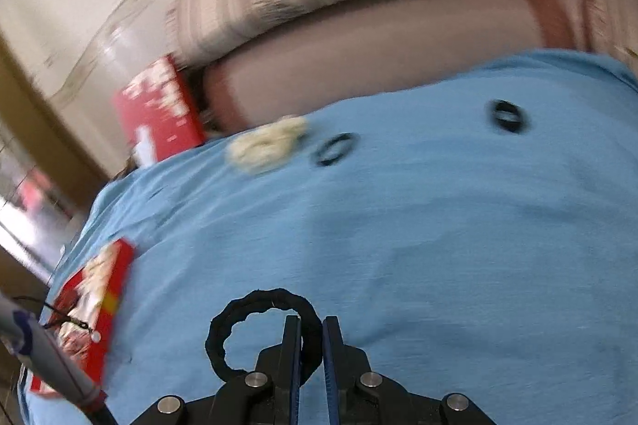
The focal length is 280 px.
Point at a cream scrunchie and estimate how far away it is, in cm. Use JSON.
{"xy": [265, 145], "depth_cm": 36.8}
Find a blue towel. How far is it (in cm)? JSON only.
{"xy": [450, 255], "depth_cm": 18.3}
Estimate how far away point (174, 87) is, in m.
0.479
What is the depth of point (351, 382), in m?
0.080
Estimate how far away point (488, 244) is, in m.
0.172
